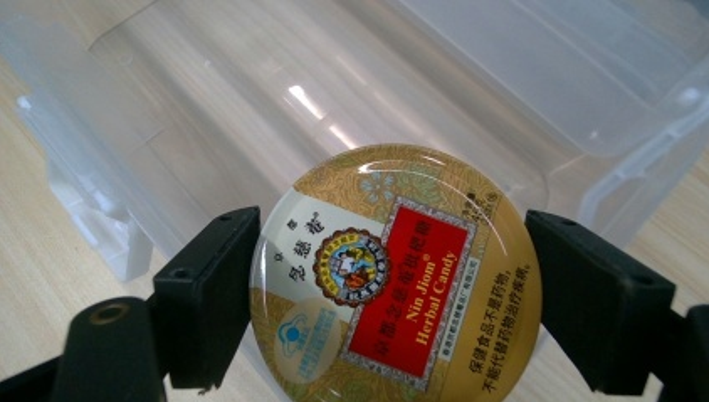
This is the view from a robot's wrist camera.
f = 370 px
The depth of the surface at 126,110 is 9.8 inches.
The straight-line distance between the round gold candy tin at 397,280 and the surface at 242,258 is 1.3 inches.
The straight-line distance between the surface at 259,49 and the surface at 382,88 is 3.7 inches.
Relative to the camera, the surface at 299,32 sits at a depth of 10.7 inches.
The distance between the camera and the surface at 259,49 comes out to 10.5 inches.
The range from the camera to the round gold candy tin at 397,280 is 2.9 inches.
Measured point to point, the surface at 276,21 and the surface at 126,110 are 4.9 inches apart.
